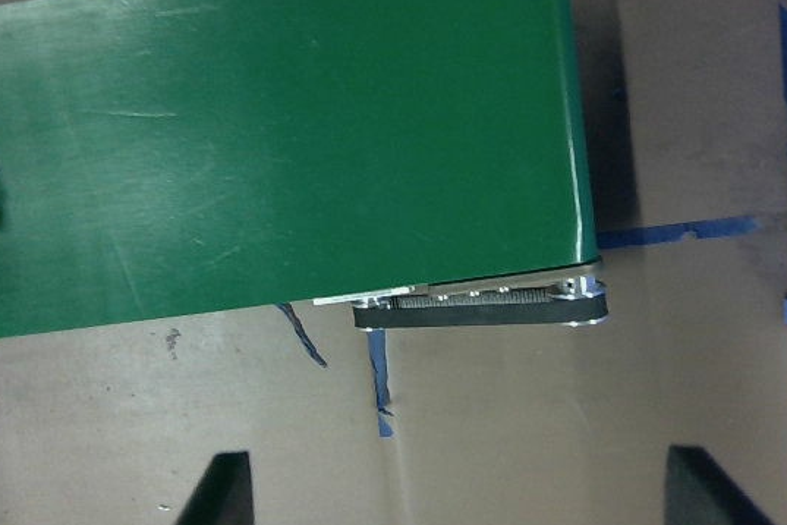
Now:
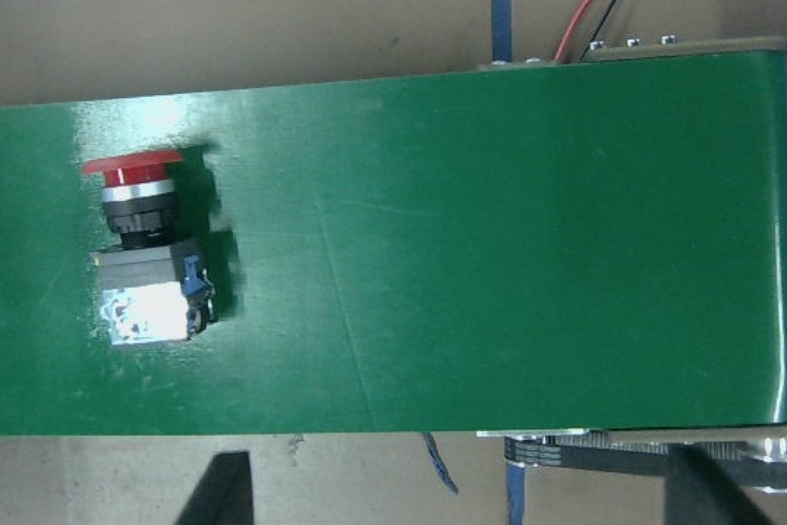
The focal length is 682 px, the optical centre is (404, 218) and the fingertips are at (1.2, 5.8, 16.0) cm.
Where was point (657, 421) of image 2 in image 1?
[473, 273]
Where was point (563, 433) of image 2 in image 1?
[394, 293]
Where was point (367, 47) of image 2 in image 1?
out of view
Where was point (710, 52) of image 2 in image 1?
out of view
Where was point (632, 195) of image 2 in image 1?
[428, 69]
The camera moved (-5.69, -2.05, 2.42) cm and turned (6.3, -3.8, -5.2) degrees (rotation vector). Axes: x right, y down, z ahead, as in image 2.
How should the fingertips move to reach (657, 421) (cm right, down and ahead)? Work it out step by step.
In image 1: (473, 273)
Lens distortion: small
With the camera's turn undone = (473, 273) rotated by (-6.3, 3.8, 5.2) degrees = (512, 359)
Parallax in x = 512 - 657 = -145 px
Pixels from centre = 512 - 404 = 108 px
Depth = (focal length × move right - pixels from centre × move ahead) / parallax = (682 × (-5.69) - 108 × 2.42) / (-145) = (-3880.58 - 261.36) / (-145) = -4141.94 / (-145) = 28.6 cm
Right of the camera = (x - centre x) × depth / focal length = (657 - 404) × 28.6 / 682 = 10.6 cm
Down from the camera = (y - centre y) × depth / focal length = (421 - 218) × 28.6 / 682 = 8.5 cm
From the fingertips = (right, down, depth) - fingertips = (10.6, 8.5, 28.6) - (1.2, 5.8, 16.0) = (9.4, 2.7, 12.6) cm
Between the fingers? no
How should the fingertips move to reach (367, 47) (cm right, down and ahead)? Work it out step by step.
In image 1: out of view, so can't triangulate
Depth by eye ≈ 35.8 cm
Right of the camera = (x - centre x) × depth / focal length = (367 - 404) × 35.8 / 682 = -1.9 cm
Down from the camera = (y - centre y) × depth / focal length = (47 - 218) × 35.8 / 682 = -9.0 cm
From the fingertips = (right, down, depth) - fingertips = (-1.9, -9.0, 35.8) - (1.2, 5.8, 16.0) = (-3.1, -14.8, 19.8) cm
Between the fingers? no
